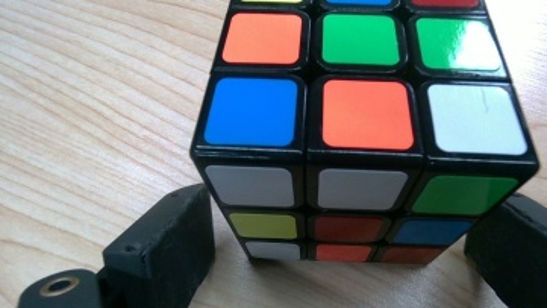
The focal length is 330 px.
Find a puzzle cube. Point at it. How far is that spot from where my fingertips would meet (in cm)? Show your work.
Where the fingertips would meet: pixel (338, 207), depth ≈ 11.2 cm
Puzzle cube: pixel (357, 130), depth ≈ 4.9 cm
Ahead = object depth - fingertip depth = 4.9 - 11.2 = -6.3 cm
Right of the fingertips ≈ -0.2 cm
Down from the fingertips ≈ -1.6 cm
Distance = sqrt(ahead^2 + right^2 + down^2) = sqrt((-6.3)^2 + (-0.2)^2 + (-1.6)^2) = 6.5 cm
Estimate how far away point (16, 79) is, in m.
0.14
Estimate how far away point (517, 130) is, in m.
0.05
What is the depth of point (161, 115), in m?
0.13
